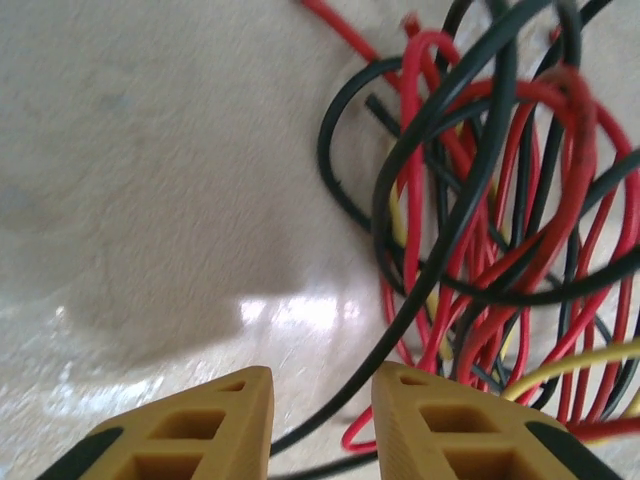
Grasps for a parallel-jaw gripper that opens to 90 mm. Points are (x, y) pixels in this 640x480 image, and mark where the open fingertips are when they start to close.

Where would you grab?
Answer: [[252, 407], [332, 416]]

